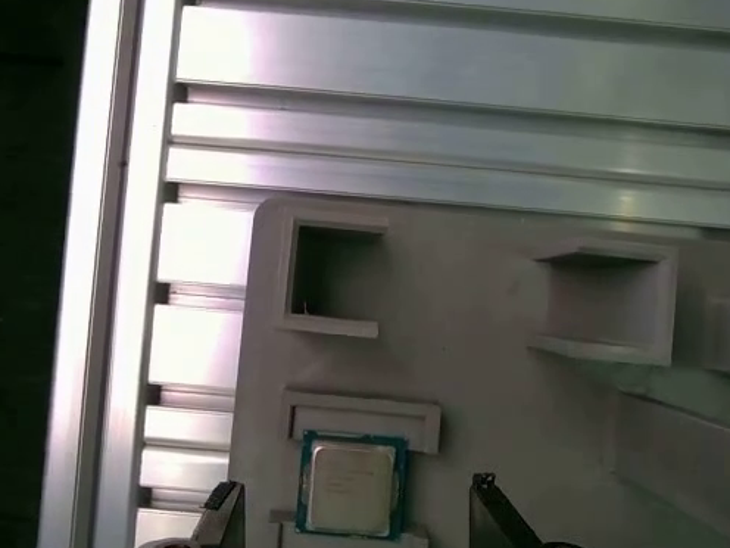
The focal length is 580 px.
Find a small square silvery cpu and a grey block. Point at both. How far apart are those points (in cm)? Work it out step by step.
Small square silvery cpu: at (351, 491), depth ≈ 20.5 cm
Grey block: at (309, 411), depth ≈ 21.1 cm
Difference across the image ≈ 3.1 cm
Depth difference = 21.1 - 20.5 = 0.6 cm
Straight-line distance = sqrt(difference across the image^2 + depth difference^2) = sqrt(3.1^2 + 0.6^2) = 3.2 cm
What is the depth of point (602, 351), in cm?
18.3
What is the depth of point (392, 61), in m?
0.232
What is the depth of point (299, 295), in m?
0.203
